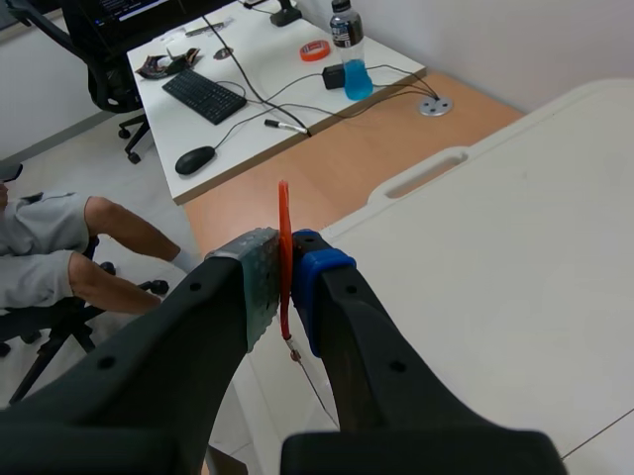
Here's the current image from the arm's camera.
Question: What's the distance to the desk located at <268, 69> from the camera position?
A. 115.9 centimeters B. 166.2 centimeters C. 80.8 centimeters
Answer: A

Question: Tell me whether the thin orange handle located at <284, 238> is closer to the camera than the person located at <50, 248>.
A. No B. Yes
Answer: B

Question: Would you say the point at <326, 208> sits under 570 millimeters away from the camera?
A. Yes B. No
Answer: B

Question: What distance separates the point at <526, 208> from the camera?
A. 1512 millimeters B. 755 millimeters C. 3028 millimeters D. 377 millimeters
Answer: D

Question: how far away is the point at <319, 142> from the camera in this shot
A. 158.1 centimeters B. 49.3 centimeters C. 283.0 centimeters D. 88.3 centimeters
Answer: D

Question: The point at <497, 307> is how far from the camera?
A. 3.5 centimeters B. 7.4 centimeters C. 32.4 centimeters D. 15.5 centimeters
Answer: C

